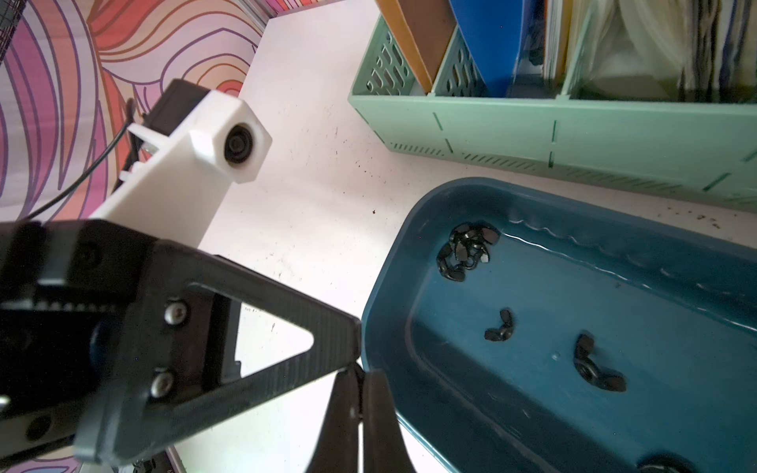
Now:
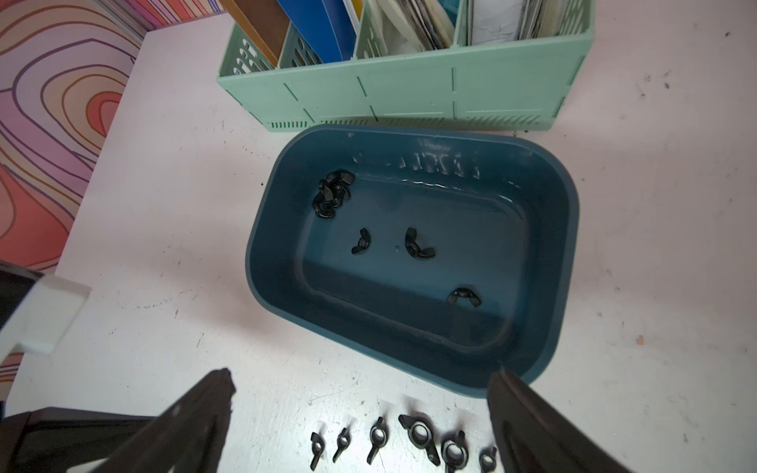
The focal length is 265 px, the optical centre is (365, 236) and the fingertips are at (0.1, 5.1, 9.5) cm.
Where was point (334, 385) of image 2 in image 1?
out of view
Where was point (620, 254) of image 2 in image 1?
out of view
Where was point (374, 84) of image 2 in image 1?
[579, 131]
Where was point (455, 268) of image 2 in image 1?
[658, 421]
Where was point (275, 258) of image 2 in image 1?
[389, 315]
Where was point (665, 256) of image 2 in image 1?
out of view
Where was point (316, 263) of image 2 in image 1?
[434, 333]
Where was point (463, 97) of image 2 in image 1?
[749, 171]
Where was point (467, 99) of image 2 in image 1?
[756, 174]
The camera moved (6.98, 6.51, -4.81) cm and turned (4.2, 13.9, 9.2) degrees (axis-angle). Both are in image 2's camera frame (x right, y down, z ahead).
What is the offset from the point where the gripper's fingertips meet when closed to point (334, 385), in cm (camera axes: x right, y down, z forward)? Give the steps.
Same point in image 1: out of view, so can't triangulate
Depth ≈ 25.8 cm
Right of the camera ≈ -3.1 cm
Down from the camera ≈ 13.5 cm
From the fingertips = (right, down, depth) - fingertips = (-3.1, 13.5, 25.8) - (0.1, 5.1, 9.5) = (-3.2, 8.4, 16.3) cm
Between the fingers? no
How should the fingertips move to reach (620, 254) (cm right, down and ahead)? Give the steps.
Same point in image 1: out of view, so can't triangulate
Depth ≈ 20.6 cm
Right of the camera = (x - centre x) * depth / focal length = (620 - 365) * 20.6 / 265 = 19.8 cm
Down from the camera = (y - centre y) * depth / focal length = (254 - 236) * 20.6 / 265 = 1.4 cm
From the fingertips = (right, down, depth) - fingertips = (19.8, 1.4, 20.6) - (0.1, 5.1, 9.5) = (19.7, -3.7, 11.1) cm
Between the fingers? no
